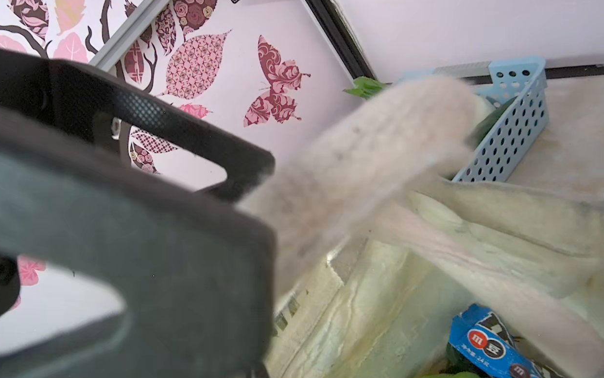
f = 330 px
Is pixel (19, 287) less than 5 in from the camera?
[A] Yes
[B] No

[A] Yes

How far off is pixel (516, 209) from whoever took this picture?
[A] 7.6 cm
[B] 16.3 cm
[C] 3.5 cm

[B] 16.3 cm

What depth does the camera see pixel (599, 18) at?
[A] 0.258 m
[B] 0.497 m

[B] 0.497 m

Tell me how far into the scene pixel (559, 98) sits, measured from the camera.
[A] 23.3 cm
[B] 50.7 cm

[B] 50.7 cm

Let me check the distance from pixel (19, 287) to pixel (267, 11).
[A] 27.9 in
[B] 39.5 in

[A] 27.9 in

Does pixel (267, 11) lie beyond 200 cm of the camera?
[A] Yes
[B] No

[B] No

